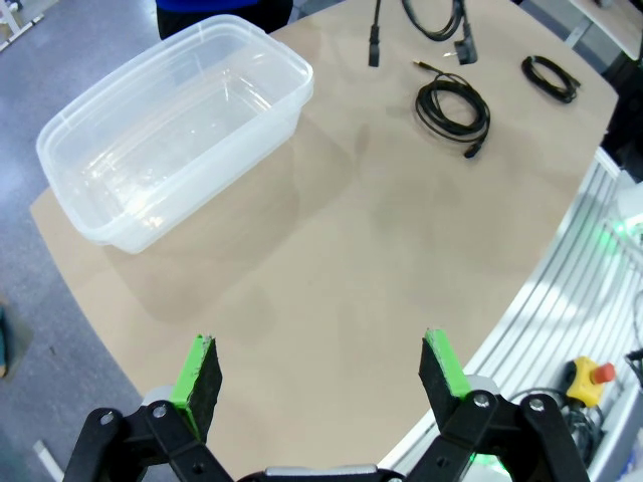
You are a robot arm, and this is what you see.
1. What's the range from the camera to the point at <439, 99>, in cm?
56.6
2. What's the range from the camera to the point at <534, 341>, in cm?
59.1
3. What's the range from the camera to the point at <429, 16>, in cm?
65.7
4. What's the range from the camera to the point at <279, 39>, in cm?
57.9
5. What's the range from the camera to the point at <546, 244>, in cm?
49.5
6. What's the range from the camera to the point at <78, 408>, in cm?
111.3
